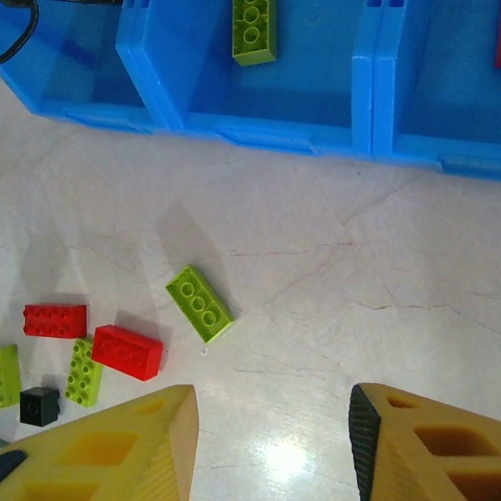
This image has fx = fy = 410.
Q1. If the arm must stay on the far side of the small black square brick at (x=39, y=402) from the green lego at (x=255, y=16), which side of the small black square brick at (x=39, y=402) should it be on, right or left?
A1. Left.

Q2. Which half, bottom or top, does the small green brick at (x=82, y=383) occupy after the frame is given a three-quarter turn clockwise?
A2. Bottom.

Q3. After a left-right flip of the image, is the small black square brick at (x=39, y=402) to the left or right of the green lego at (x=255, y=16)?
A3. Right.

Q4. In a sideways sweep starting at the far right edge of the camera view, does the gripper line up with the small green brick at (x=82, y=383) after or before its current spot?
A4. After.

